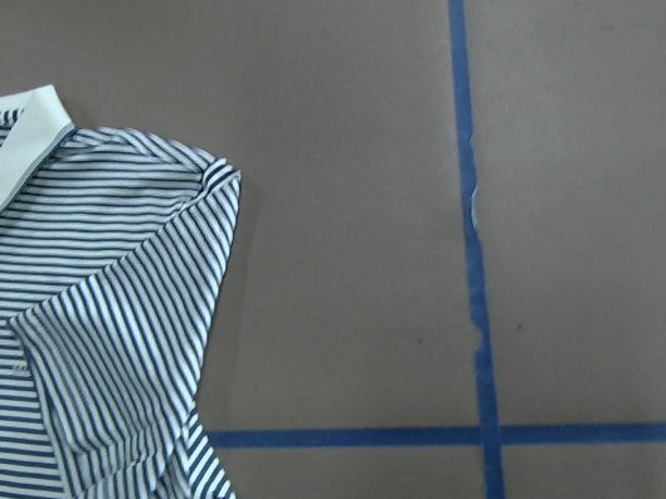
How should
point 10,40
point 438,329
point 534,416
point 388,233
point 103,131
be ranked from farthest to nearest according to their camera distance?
point 10,40 > point 103,131 > point 388,233 > point 438,329 > point 534,416

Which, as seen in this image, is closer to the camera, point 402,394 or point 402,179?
point 402,394

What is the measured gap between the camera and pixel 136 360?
1.133ft

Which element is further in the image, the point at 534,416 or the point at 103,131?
the point at 103,131

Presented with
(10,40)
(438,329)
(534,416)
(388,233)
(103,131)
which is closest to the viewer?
(534,416)

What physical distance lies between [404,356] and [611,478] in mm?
120

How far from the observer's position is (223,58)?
0.411 meters

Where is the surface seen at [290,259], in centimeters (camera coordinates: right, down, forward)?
(-2.6, 0.6, 35.8)

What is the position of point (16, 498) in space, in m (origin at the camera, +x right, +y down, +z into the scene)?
(-0.186, 0.147, 0.341)

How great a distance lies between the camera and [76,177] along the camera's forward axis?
1.304 ft

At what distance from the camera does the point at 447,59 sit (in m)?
0.376

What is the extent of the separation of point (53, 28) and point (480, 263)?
14.36 inches

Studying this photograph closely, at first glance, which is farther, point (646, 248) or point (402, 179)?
point (402, 179)

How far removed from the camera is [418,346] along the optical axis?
1.071ft

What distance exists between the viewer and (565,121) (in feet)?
1.143

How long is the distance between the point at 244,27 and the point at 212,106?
0.064 meters

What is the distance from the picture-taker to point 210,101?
403mm

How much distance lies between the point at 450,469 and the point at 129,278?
0.738 feet

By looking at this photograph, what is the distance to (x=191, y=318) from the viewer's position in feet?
1.138

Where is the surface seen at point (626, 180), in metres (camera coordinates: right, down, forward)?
(0.168, -0.040, 0.331)

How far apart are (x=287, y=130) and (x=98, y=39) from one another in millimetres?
172

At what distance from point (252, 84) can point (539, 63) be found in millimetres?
187

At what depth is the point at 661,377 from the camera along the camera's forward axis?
0.975 ft
